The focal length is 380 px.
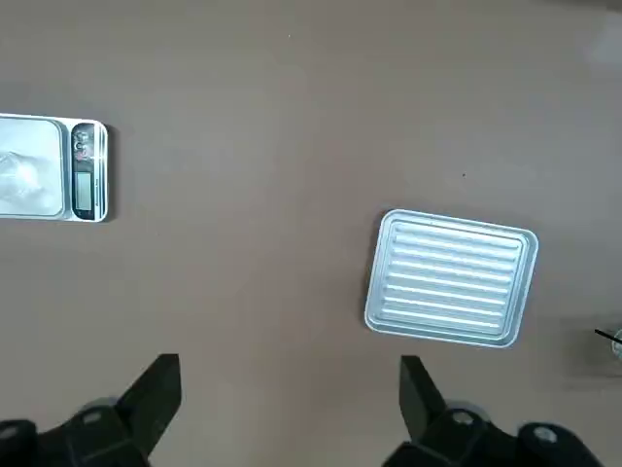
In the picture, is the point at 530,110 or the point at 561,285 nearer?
the point at 530,110

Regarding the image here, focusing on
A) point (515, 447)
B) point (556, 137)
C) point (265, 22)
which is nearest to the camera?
point (515, 447)

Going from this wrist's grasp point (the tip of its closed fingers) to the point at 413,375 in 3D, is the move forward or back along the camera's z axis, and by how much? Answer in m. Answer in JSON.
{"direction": "back", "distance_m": 0.035}

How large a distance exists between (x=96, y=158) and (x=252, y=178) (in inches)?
9.03

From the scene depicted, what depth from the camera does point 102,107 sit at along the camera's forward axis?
55.6 cm

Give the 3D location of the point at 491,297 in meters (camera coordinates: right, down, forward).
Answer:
(0.292, 0.095, 0.614)

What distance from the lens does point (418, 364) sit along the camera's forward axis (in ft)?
0.413

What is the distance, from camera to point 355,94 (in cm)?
56.6

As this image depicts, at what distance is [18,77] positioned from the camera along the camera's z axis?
54.7 cm

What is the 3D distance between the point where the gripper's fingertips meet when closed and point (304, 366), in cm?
49.2

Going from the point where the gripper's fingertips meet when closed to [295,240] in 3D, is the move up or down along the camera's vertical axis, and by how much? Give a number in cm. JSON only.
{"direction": "up", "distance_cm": 4.8}

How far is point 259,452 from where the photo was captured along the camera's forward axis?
0.641 meters

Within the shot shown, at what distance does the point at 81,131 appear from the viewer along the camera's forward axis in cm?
54.8

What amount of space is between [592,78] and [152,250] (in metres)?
0.731

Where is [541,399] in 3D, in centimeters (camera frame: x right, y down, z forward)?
(39.6, 27.7, 64.5)

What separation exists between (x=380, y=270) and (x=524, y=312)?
256 millimetres

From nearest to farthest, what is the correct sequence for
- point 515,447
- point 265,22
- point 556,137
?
point 515,447 → point 265,22 → point 556,137

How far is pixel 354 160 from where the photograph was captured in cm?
57.9

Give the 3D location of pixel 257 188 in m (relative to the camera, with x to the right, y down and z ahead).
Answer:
(-0.085, -0.078, 0.580)

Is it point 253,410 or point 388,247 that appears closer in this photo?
point 388,247

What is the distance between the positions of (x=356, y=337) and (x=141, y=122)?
18.60 inches

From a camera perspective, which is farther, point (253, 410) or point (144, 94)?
point (253, 410)

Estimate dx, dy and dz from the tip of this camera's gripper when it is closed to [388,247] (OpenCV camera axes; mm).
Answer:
(125, -37, 429)

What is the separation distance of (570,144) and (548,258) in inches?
7.20

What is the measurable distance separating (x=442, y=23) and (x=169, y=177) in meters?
0.470

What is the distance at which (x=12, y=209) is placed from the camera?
55.3 centimetres

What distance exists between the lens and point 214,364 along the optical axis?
61.6 centimetres
